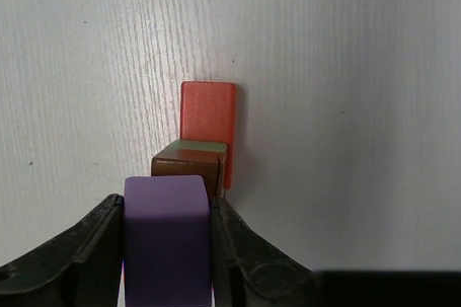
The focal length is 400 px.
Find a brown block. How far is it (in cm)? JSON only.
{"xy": [175, 160], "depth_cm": 16.6}
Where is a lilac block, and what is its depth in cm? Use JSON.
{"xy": [166, 213], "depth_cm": 13.3}
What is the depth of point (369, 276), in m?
0.03
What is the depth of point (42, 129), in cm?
26.4
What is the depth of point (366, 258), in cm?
24.8
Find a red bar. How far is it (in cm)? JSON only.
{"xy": [207, 101], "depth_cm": 21.6}
